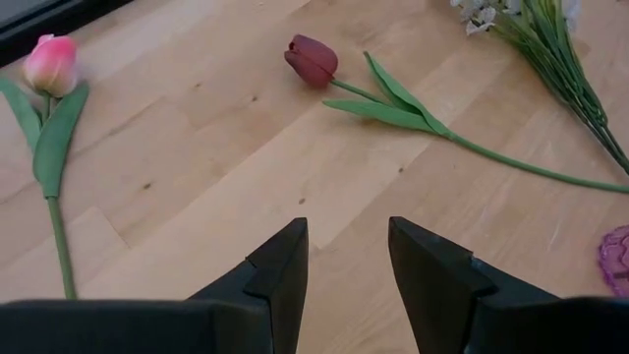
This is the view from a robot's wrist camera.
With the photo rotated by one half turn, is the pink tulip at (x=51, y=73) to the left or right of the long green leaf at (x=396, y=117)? right
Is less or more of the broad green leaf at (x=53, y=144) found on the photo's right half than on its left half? less
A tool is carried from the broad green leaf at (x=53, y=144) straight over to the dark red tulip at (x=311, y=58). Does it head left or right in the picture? right
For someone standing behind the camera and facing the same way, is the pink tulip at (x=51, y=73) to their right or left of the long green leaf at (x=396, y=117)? left
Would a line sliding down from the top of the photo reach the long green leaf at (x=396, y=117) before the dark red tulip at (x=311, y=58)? no
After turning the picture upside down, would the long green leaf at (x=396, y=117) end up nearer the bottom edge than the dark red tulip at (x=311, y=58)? no
